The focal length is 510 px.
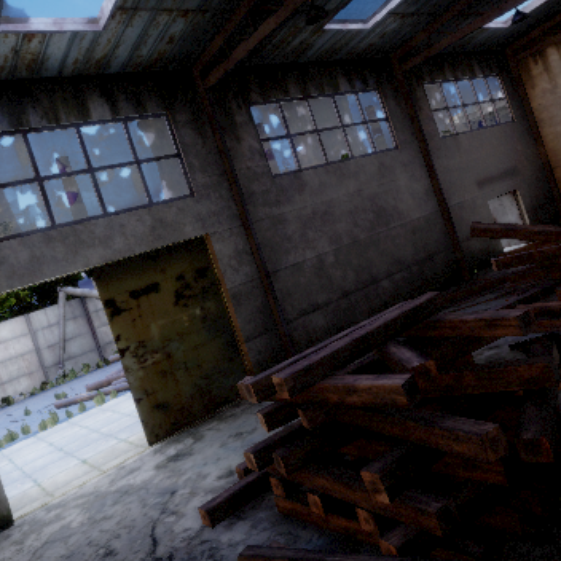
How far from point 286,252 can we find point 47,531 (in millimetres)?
7977

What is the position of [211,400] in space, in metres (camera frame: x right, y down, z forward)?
(-1.61, 2.66, 11.50)

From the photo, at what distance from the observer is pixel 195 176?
11772 mm

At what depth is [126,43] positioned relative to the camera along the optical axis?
9.92m

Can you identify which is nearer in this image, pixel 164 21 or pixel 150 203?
pixel 164 21

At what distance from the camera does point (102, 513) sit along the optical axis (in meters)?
8.00

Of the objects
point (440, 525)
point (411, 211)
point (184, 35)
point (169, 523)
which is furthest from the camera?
point (411, 211)

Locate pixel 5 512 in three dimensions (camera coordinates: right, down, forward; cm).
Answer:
(-473, 394, 852)

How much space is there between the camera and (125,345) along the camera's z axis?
10.4 meters

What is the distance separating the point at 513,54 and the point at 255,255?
16.7 metres

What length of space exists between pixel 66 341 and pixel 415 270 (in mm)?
18001

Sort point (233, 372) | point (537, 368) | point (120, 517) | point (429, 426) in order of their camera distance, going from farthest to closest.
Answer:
1. point (233, 372)
2. point (120, 517)
3. point (537, 368)
4. point (429, 426)

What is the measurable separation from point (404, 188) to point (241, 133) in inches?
244

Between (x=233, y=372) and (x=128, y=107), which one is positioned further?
(x=233, y=372)

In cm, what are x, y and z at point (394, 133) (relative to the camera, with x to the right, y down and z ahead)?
(361, -484, 1670)

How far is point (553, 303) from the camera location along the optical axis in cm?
1024

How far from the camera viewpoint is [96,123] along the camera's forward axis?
412 inches

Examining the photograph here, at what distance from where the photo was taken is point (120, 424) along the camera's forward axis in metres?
13.4

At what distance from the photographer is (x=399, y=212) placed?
16210mm

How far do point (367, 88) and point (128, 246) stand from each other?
9.82 metres

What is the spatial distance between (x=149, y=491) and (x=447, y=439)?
5.50 meters

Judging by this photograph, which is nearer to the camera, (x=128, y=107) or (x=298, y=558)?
(x=298, y=558)

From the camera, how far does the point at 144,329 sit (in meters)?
10.7
